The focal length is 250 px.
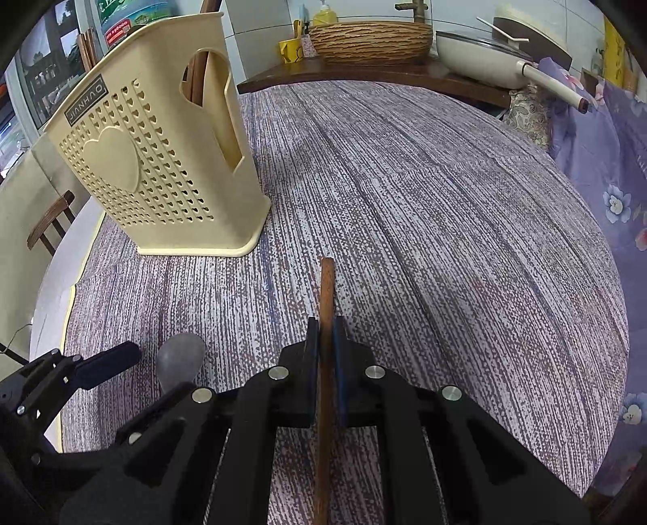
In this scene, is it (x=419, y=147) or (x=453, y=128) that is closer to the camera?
(x=419, y=147)

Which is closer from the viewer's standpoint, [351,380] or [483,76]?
[351,380]

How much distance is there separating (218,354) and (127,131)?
13.3 cm

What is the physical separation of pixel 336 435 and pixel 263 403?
0.057 metres

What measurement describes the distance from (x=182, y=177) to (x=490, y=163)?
0.268 meters

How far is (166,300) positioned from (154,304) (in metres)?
0.013

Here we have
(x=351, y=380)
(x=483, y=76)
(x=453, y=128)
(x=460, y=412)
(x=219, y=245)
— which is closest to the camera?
(x=460, y=412)

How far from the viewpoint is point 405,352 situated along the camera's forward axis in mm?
116

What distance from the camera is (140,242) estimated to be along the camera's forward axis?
17.8 centimetres

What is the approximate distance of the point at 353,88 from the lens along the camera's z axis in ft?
1.223

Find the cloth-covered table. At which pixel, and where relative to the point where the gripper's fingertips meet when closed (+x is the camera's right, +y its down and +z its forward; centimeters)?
(445,201), offset (9.4, -8.3, 4.5)

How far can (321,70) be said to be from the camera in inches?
20.85

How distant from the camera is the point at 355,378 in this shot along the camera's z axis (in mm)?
78

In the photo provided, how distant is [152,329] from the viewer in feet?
0.457

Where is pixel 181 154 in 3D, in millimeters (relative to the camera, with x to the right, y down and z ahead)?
(-70, -52, 100)

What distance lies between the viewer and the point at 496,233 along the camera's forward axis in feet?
0.494

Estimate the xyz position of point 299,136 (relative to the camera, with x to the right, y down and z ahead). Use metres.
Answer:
(-0.029, -0.145, 0.263)

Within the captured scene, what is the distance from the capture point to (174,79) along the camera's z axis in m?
0.070
